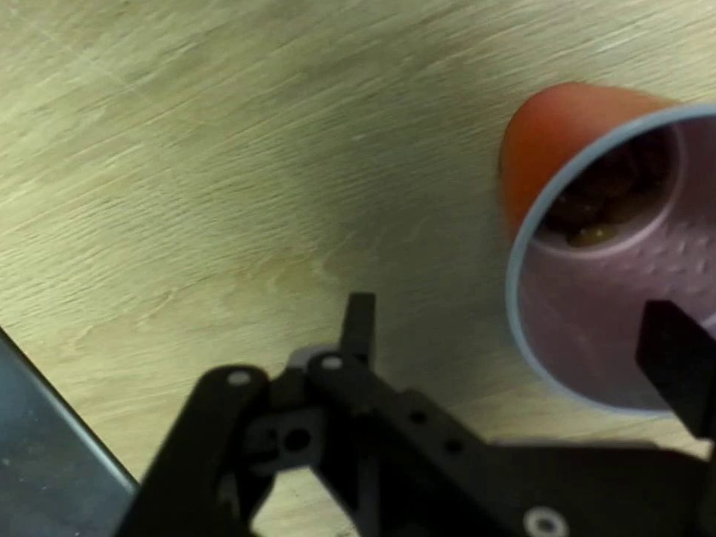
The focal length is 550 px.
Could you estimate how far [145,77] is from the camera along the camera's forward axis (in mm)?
252

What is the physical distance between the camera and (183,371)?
33.4 centimetres

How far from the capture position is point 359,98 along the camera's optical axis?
249mm

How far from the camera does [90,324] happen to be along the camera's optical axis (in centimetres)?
32.3

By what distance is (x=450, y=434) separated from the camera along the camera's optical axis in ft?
0.290

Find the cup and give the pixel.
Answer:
(559, 141)

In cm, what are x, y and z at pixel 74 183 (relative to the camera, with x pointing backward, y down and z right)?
(-28.0, -4.2, -13.9)

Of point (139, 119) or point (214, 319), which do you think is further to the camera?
point (214, 319)

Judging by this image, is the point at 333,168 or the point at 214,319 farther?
the point at 214,319

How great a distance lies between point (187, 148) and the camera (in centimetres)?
26.7

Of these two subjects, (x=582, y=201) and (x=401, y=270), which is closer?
(x=582, y=201)

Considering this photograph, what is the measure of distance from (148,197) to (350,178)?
102 mm

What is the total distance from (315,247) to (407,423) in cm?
20.1

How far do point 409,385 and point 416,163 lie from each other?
13.6 cm

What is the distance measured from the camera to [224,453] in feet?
0.303

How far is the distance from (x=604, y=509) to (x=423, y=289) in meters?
0.215

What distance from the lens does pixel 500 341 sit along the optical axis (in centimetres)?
30.5

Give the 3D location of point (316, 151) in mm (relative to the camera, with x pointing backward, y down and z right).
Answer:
(-262, -56, -19)
